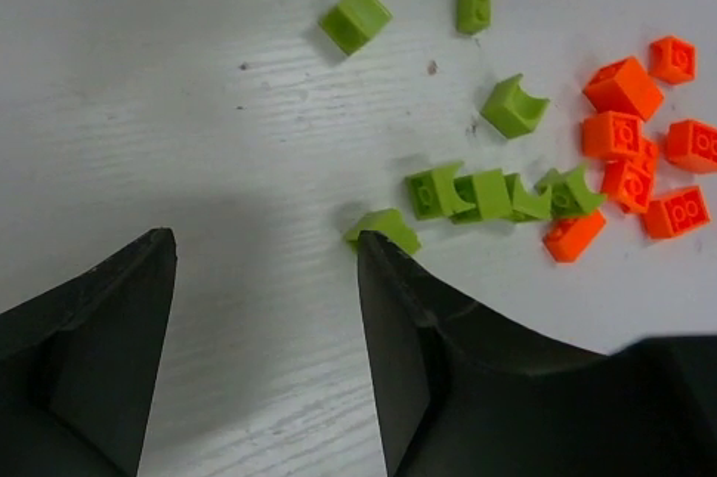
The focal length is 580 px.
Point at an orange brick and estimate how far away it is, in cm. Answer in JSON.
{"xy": [623, 86], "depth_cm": 21.8}
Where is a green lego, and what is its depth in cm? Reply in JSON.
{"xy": [354, 22], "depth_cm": 18.1}
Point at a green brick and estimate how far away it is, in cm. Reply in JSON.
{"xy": [475, 2], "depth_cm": 20.8}
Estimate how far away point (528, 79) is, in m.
0.222
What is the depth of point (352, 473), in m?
0.174
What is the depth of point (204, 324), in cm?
16.5
